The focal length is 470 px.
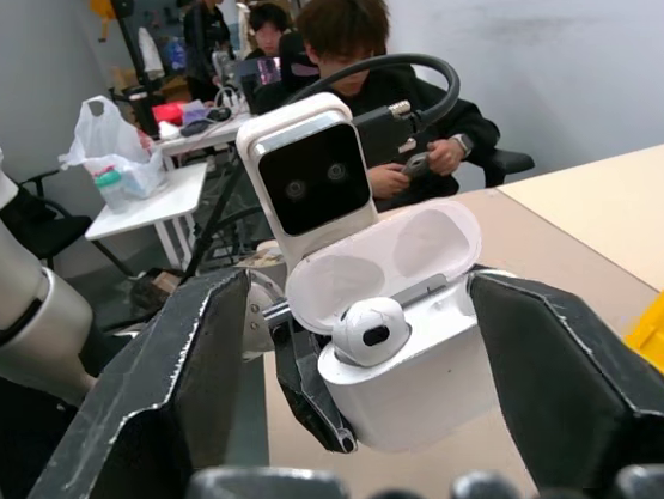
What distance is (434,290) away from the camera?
0.12 meters

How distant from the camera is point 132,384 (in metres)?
0.06

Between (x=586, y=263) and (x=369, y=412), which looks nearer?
(x=369, y=412)

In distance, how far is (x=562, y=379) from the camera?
2.69 inches

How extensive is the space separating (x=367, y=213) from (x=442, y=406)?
0.317 ft

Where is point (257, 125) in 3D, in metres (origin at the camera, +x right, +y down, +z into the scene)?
(-0.028, -0.046, 0.177)

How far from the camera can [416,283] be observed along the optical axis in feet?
0.40

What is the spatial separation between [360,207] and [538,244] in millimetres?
433

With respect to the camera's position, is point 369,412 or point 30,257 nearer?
point 369,412

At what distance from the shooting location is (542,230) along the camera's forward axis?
23.17 inches

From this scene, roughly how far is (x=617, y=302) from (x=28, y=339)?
468mm

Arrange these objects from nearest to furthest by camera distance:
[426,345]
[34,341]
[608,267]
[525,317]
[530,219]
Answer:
1. [525,317]
2. [426,345]
3. [34,341]
4. [608,267]
5. [530,219]

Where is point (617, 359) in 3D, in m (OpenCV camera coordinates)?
(0.039, 0.015, 0.064)

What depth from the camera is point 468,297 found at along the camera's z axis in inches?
4.60

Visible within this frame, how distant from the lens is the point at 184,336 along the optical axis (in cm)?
6.7

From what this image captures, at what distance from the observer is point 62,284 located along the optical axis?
0.987ft

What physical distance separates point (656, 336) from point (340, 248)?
0.29 meters

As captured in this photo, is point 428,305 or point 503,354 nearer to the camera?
point 503,354

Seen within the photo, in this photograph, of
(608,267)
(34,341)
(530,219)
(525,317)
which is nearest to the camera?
(525,317)

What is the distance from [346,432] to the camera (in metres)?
0.12

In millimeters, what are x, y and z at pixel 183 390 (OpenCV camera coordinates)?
(-19, 18, 60)

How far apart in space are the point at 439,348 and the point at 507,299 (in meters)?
0.02
